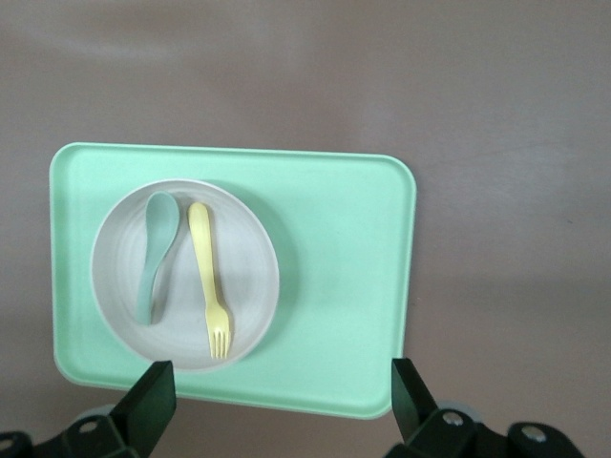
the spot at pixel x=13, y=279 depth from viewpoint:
41.3 centimetres
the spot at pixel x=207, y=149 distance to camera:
36.9 centimetres
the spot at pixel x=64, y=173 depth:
38.9 centimetres
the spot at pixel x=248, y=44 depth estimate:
36.0 centimetres
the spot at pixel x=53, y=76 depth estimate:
38.6 centimetres
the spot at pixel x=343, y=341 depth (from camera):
37.7 centimetres
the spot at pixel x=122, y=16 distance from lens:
37.1 centimetres
